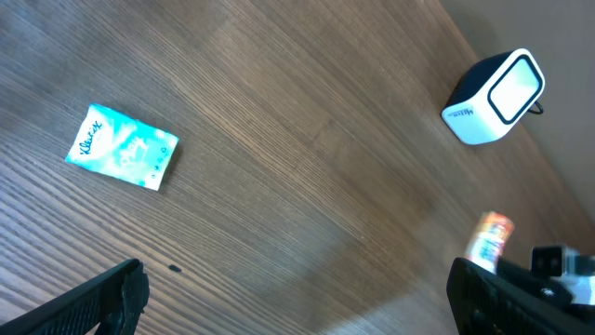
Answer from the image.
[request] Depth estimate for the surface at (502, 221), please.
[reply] About 31cm from the camera.
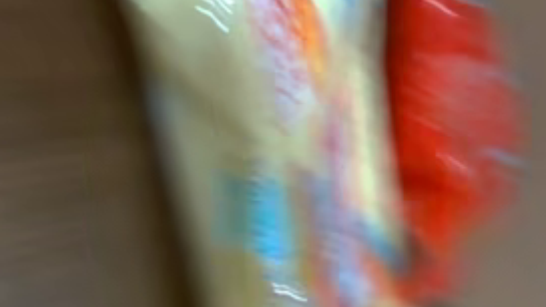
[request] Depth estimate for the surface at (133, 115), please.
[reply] About 18cm from the camera.
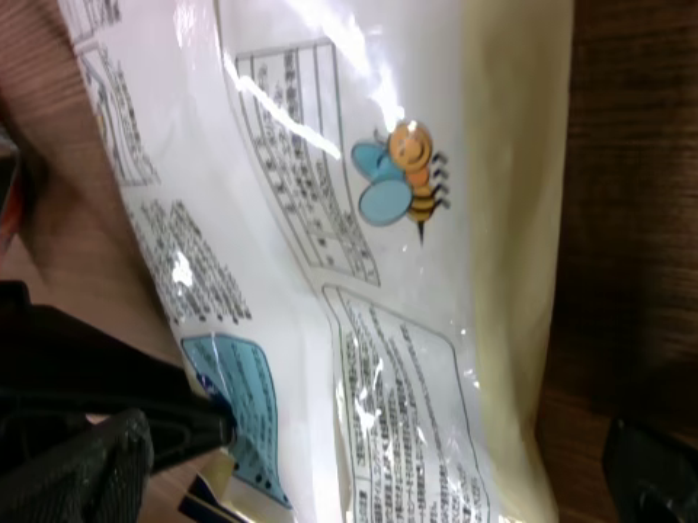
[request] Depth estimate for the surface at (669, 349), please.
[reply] About 9cm from the camera.
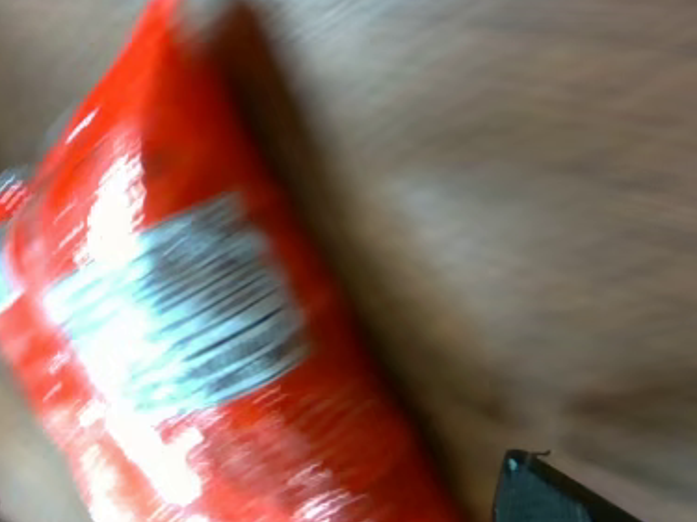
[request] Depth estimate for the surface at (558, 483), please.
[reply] About 8cm from the camera.
